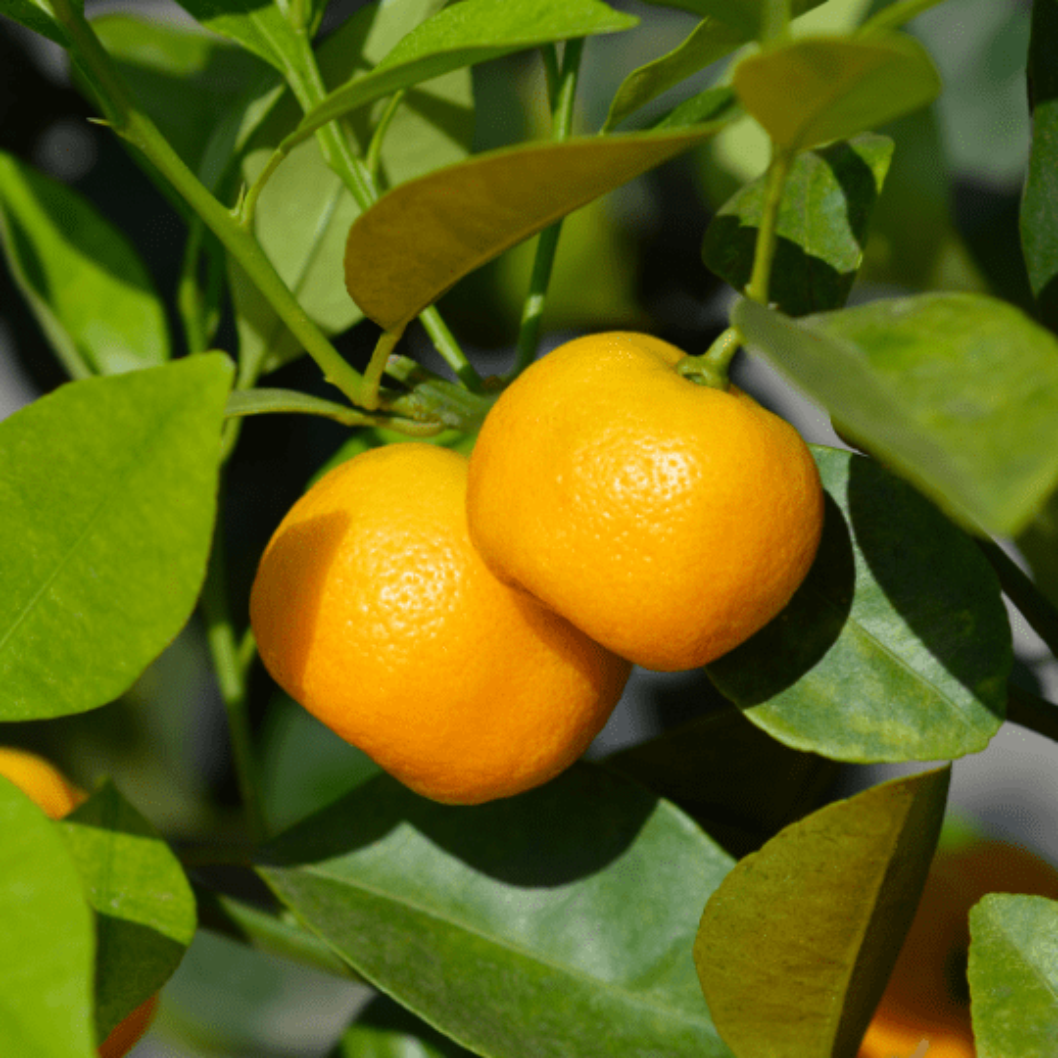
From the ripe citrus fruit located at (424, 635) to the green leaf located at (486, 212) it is 0.050 meters.
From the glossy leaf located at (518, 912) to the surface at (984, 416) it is 0.105 meters.
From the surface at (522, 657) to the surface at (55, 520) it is 0.055 meters.
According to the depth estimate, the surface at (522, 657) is 0.196 meters from the camera.
